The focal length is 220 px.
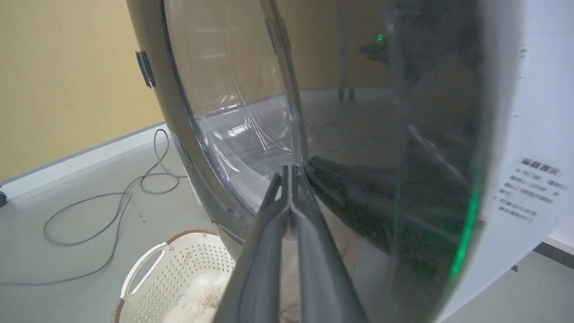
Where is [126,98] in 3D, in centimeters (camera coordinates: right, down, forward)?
(-68.9, -26.5, 92.5)

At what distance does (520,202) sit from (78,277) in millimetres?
885

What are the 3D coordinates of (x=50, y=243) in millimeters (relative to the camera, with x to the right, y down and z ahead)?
(-724, 256, 632)

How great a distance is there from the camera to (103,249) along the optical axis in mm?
627

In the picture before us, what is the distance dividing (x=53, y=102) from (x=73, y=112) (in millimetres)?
70

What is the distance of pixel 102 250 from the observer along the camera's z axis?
62.2 cm

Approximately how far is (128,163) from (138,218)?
1.171 feet

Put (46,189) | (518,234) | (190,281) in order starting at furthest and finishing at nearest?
(46,189), (190,281), (518,234)

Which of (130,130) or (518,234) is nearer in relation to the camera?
(518,234)

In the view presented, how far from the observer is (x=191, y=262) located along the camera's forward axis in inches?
20.95

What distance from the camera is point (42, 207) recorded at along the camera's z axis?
2.452ft

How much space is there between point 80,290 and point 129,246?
0.147 metres

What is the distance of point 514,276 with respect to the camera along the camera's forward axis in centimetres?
54.5

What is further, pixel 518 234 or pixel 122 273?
pixel 122 273

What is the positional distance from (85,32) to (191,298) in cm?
95.3

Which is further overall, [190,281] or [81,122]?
[81,122]

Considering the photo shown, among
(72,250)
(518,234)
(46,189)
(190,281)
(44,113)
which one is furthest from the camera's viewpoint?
(46,189)

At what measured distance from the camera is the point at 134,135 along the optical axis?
1.011 meters

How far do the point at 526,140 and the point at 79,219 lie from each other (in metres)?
1.050

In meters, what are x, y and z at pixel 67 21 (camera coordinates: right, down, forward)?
(-0.738, -0.469, 0.687)

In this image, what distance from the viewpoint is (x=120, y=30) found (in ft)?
2.671

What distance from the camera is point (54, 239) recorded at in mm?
644

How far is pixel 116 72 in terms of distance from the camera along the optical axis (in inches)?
33.89
